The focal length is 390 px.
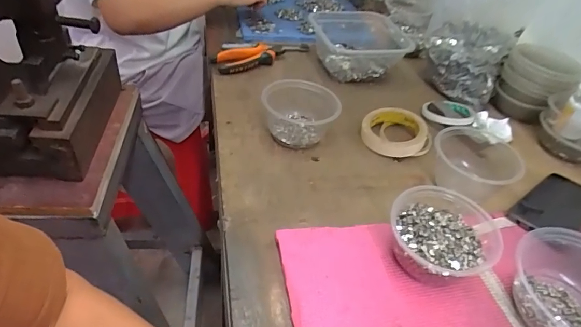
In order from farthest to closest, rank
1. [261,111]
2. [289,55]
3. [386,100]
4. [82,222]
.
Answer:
1. [289,55]
2. [386,100]
3. [261,111]
4. [82,222]

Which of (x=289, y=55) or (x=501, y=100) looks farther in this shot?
(x=289, y=55)

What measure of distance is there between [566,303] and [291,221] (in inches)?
12.30

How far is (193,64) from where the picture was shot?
0.992 m

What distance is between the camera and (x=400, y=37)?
33.14 inches

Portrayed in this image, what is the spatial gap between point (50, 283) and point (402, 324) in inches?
12.51

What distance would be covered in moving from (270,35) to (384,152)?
376 mm

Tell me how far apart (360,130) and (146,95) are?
547 millimetres

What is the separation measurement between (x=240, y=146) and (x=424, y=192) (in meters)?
0.267

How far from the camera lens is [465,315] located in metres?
0.403

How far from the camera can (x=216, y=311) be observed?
1.027m

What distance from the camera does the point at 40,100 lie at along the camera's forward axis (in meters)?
0.499

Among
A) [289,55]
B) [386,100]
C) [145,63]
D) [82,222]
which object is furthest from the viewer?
[145,63]

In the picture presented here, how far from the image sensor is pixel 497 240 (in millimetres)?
410

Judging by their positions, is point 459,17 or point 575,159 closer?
point 575,159

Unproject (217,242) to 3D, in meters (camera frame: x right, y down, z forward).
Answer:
(-0.230, 0.247, 1.230)

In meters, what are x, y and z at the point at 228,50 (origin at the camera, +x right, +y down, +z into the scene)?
(-0.116, -0.213, 0.732)

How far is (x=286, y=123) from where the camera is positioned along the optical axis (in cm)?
58.6

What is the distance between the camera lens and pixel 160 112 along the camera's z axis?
3.141ft

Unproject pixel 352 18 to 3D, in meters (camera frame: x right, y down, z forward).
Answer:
(0.128, -0.297, 0.802)

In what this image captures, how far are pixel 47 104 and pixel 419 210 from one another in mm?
478

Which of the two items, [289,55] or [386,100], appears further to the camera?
[289,55]

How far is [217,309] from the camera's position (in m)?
1.031
